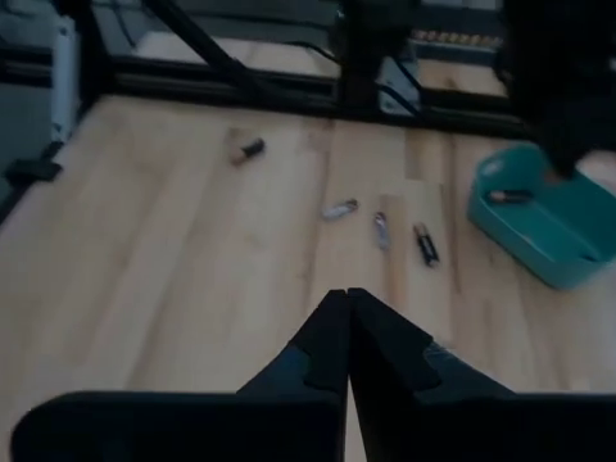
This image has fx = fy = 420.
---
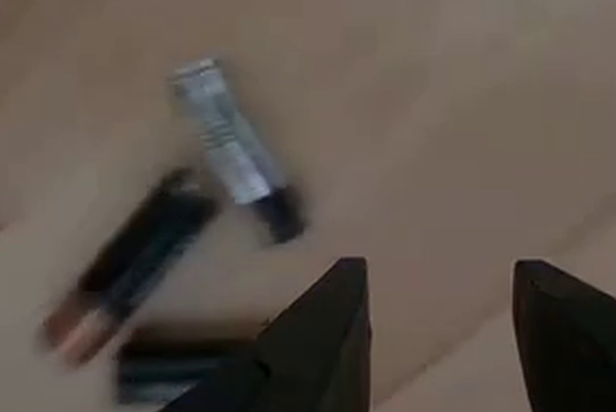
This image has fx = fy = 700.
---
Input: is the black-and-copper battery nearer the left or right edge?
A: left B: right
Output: A
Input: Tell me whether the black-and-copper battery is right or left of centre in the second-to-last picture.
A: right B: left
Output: A
